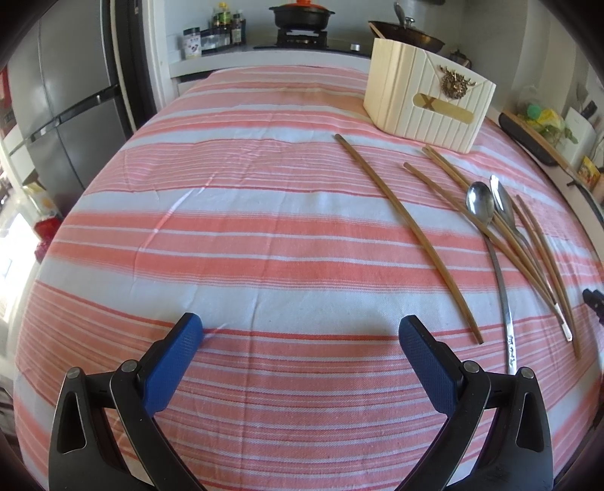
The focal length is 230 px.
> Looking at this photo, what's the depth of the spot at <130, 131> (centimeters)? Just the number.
55.0
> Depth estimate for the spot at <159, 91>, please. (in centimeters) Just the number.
47.2
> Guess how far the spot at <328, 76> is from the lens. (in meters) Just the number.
0.439
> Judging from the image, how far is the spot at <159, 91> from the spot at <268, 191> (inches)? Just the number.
25.4
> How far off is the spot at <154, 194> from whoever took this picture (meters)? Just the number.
0.164
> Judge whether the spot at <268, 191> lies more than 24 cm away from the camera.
no
